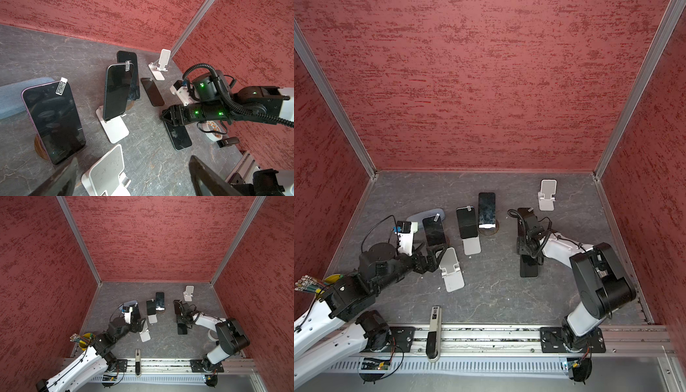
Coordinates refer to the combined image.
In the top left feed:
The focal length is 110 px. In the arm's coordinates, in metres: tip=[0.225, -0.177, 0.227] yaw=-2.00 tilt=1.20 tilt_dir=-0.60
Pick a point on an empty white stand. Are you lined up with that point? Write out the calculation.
Empty white stand: pixel (106, 172)
Going straight down, the gripper lands at: (101, 181)
Gap right in the image: about 0.007 m
Gap up in the image: about 0.012 m
Image right, in the arm's axes = (cos(yaw), sin(yaw)) = (cos(-2.00), sin(-2.00)) = (-0.416, -0.909)
Image up, in the arm's axes = (-sin(yaw), cos(yaw)) = (0.909, -0.416)
Move = gap right * image right + gap up * image up = 0.007 * (-0.416, -0.909) + 0.012 * (0.909, -0.416) = (0.008, -0.011) m
Target = tip + move = (0.225, -0.177) + (0.008, -0.011) = (0.233, -0.188) m
Distance to move = sqrt(0.008^2 + (-0.011)^2) = 0.014 m
Lined up (within 0.02 m)? 0.014 < 0.02, so yes
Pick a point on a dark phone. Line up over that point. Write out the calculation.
Dark phone: pixel (179, 136)
Going straight down, the gripper lands at: (101, 181)
Gap right in the image: about 0.290 m
Gap up in the image: about 0.152 m
Image right, in the arm's axes = (cos(yaw), sin(yaw)) = (cos(-2.00), sin(-2.00)) = (-0.416, -0.909)
Image up, in the arm's axes = (-sin(yaw), cos(yaw)) = (0.909, -0.416)
Move = gap right * image right + gap up * image up = 0.290 * (-0.416, -0.909) + 0.152 * (0.909, -0.416) = (0.018, -0.327) m
Target = tip + move = (0.225, -0.177) + (0.018, -0.327) = (0.243, -0.504) m
Distance to move = sqrt(0.018^2 + (-0.327)^2) = 0.327 m
Already lined up (within 0.02 m)? 0.327 >= 0.02, so no
